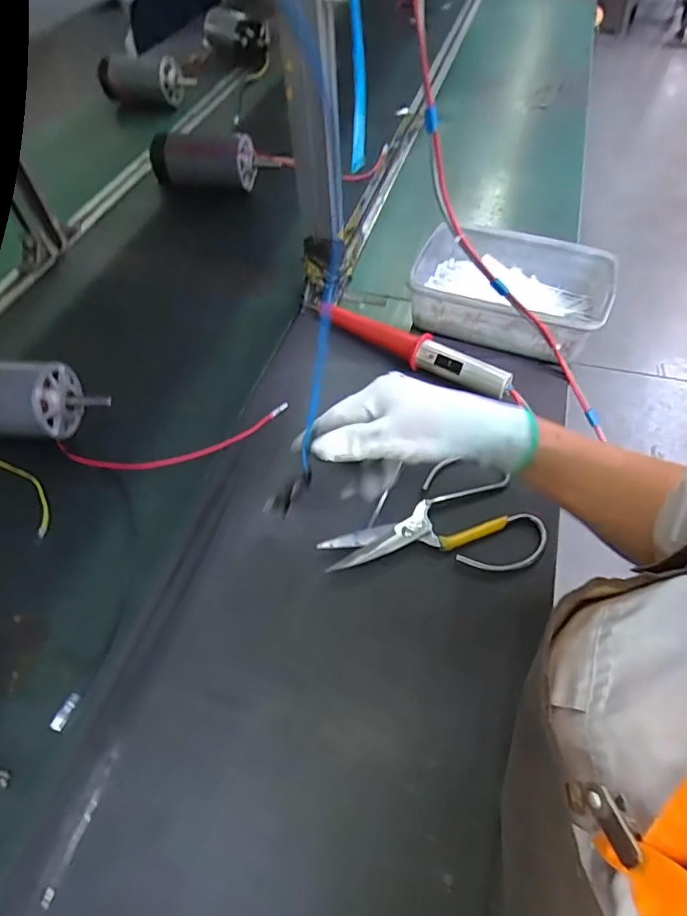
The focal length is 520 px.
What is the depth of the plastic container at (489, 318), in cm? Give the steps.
Edges: (413, 266), (610, 314)
True size ≈ 24.4 cm
Size in pixels = √((610 − 413)² + (314 − 266)²) = 203 px
Distance from the camera = focal length × true size / size in pixels = 520 × 24.4 / 203 = 62.5 cm
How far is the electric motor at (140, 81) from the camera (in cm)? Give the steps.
Edges: (97, 76), (195, 84)
True size ≈ 20.7 cm
Size in pixels = √((195 − 97)² + (84 − 76)²) = 98 px
Distance from the camera = focal length × true size / size in pixels = 520 × 20.7 / 98 = 109.8 cm
